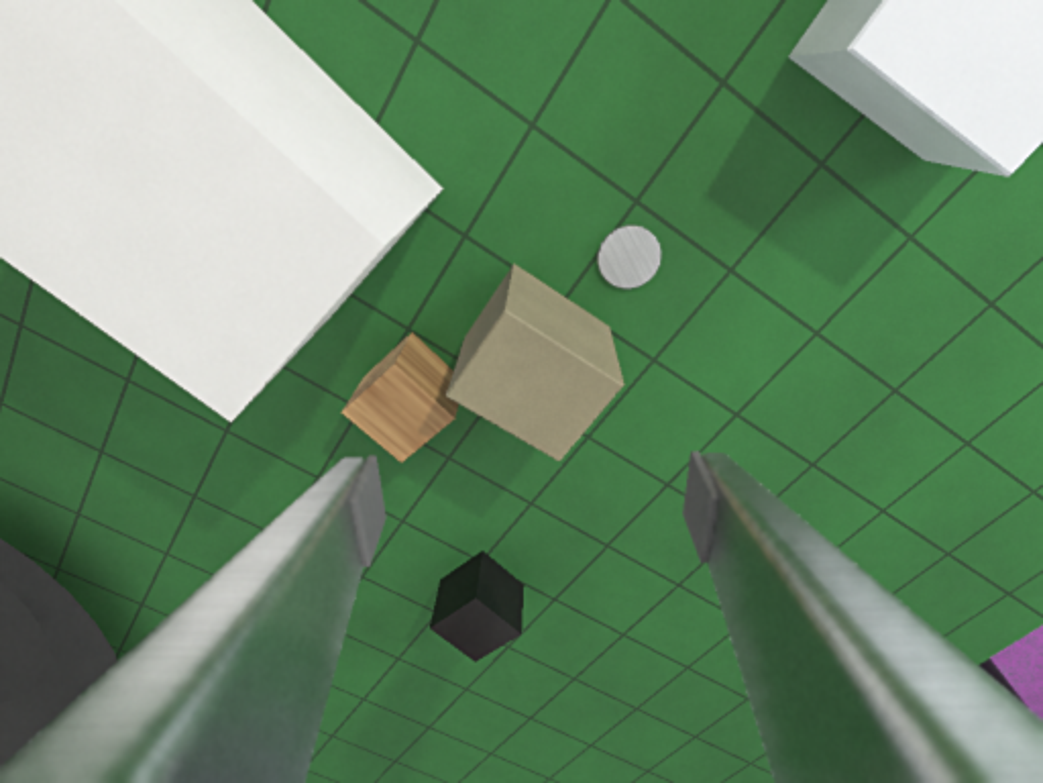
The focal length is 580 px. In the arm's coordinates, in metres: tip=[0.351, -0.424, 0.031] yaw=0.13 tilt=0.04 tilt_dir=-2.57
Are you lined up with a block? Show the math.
Block: at (536, 366)
Where the gripper would land: (537, 368)
Gap right in the picture ≈ 0.000 m
Gap up in the picture ≈ 0.001 m
Picture right, in the arm's axes = (cos(yaw), sin(yaw)) = (cos(0.13), sin(0.13)) = (0.992, 0.130)
Picture up, in the arm's axes = (-sin(yaw), cos(yaw)) = (-0.130, 0.992)
Move = gap right × picture right + gap up × picture up = 0.000 × (0.992, 0.130) + 0.001 × (-0.130, 0.992) = (0.000, 0.001) m
Goal = tip + move = (0.351, -0.424) + (0.000, 0.001) = (0.351, -0.423) m
Length of the move = √(0.000² + 0.001²) = 0.001 m
Lined up (within 0.02 m)? 0.001 < 0.02, so yes
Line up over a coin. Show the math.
Coin: at (628, 255)
Where the gripper would land: (537, 368)
Gap right in the picture ≈ 0.031 m
Gap up in the picture ≈ 0.020 m
Picture right, in the arm's axes = (cos(yaw), sin(yaw)) = (cos(0.13), sin(0.13)) = (0.992, 0.130)
Picture up, in the arm's axes = (-sin(yaw), cos(yaw)) = (-0.130, 0.992)
Move = gap right × picture right + gap up × picture up = 0.031 × (0.992, 0.130) + 0.020 × (-0.130, 0.992) = (0.028, 0.024) m
Goal = tip + move = (0.351, -0.424) + (0.028, 0.024) = (0.379, -0.400) m
Length of the move = √(0.028² + 0.024²) = 0.037 m
Lined up to begin with (within 0.02 m)? 0.037 ≥ 0.02, so no
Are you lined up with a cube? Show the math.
Cube: at (479, 606)
Where the gripper would land: (537, 368)
Gap right in the picture ≈ -0.026 m
Gap up in the picture ≈ -0.119 m
Picture right, in the arm's axes = (cos(yaw), sin(yaw)) = (cos(0.13), sin(0.13)) = (0.992, 0.130)
Picture up, in the arm's axes = (-sin(yaw), cos(yaw)) = (-0.130, 0.992)
Move = gap right × picture right + gap up × picture up = -0.026 × (0.992, 0.130) + (-0.119) × (-0.130, 0.992) = (-0.010, -0.121) m
Goal = tip + move = (0.351, -0.424) + (-0.010, -0.121) = (0.341, -0.545) m
Length of the move = √((-0.010)² + (-0.121)²) = 0.121 m
Lined up (within 0.02 m)? 0.121 ≥ 0.02, so no
